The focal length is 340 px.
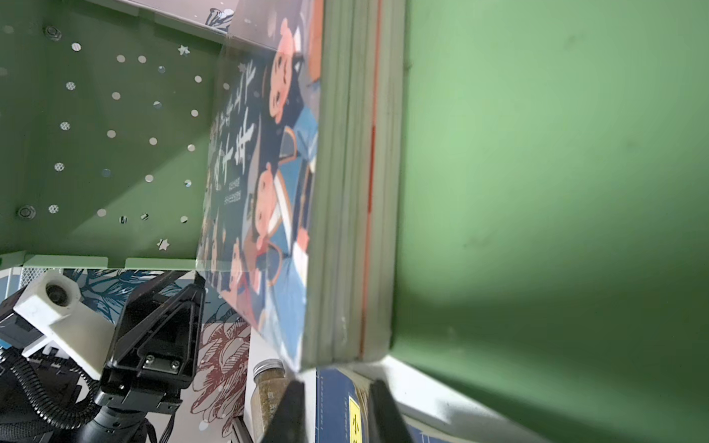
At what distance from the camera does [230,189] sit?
0.181 metres

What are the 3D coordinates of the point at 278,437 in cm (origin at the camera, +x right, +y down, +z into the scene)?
(-1.6, 4.2, 7.3)

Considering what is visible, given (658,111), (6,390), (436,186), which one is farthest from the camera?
(6,390)

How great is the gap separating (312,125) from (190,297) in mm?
247

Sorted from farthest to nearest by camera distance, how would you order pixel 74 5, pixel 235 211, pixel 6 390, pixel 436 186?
pixel 6 390 → pixel 74 5 → pixel 235 211 → pixel 436 186

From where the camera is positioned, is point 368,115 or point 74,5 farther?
point 74,5

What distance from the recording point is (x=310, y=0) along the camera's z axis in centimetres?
9.0

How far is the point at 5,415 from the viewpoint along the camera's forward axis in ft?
0.905

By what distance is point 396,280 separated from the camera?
97 millimetres

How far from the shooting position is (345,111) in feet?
0.283

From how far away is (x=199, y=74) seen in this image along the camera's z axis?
11.49 inches

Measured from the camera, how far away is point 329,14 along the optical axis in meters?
0.084

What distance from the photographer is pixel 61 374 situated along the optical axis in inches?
11.33

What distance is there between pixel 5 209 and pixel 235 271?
21.1 cm

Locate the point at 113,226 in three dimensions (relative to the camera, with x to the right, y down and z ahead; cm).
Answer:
(-19.2, 0.3, 26.0)

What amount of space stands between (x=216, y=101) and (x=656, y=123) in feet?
0.923

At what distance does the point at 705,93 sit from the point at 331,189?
6.5cm

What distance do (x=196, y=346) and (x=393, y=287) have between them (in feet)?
0.825

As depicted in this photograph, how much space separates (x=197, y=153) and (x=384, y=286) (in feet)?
0.843

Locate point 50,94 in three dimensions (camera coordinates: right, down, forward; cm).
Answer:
(-23.0, -9.0, 23.9)

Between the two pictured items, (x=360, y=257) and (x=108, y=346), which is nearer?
(x=360, y=257)

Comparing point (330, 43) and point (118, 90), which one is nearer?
point (330, 43)

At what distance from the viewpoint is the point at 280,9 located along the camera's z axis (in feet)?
0.375
